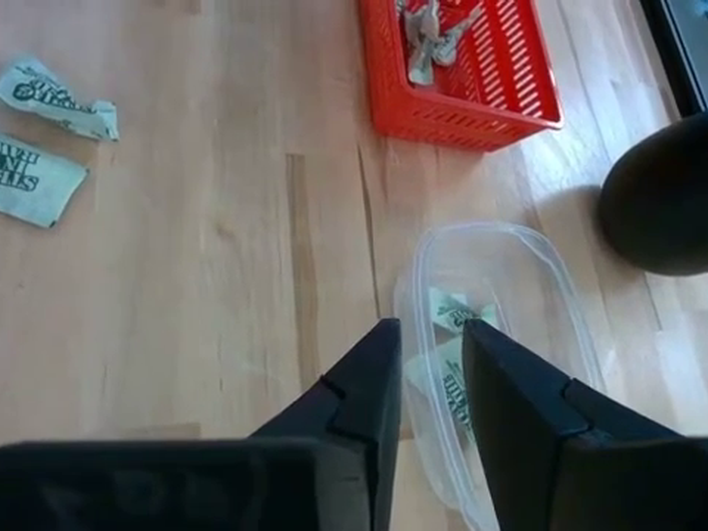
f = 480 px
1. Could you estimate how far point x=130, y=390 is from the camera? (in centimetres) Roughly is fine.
20 centimetres
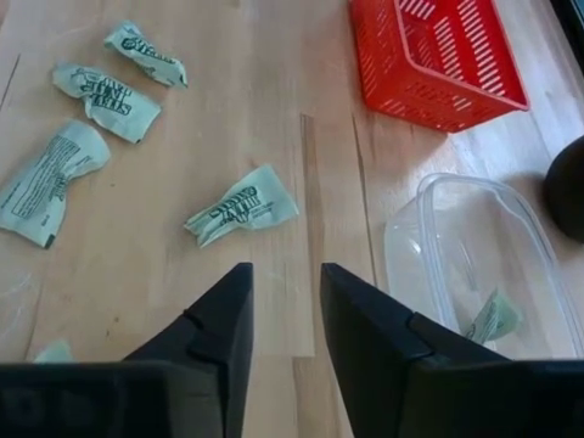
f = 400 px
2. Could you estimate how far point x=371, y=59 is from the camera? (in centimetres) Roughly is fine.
30 centimetres
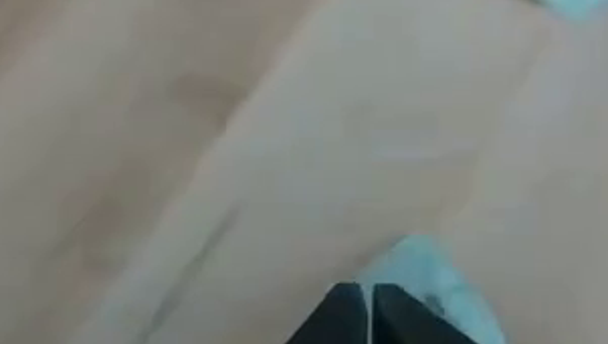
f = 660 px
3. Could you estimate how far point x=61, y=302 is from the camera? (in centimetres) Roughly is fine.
12 centimetres
